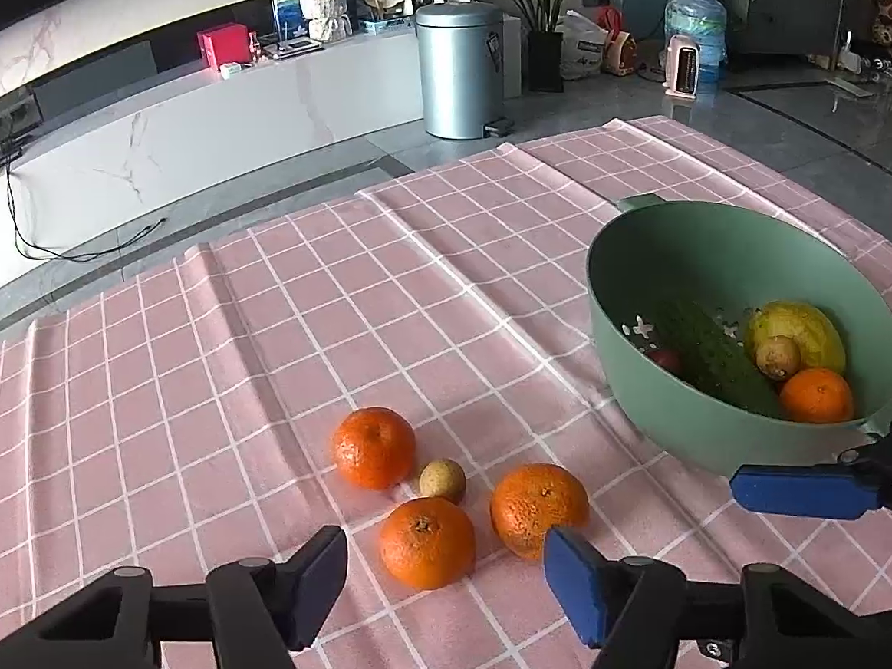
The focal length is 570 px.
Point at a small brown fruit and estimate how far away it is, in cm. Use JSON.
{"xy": [442, 480], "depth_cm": 27.7}
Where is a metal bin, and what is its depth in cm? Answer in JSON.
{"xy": [461, 70], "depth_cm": 139.4}
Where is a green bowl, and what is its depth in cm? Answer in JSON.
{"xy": [741, 265], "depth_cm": 35.1}
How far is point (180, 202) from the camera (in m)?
1.434
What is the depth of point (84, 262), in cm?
128.3
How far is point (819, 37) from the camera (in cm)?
228.8
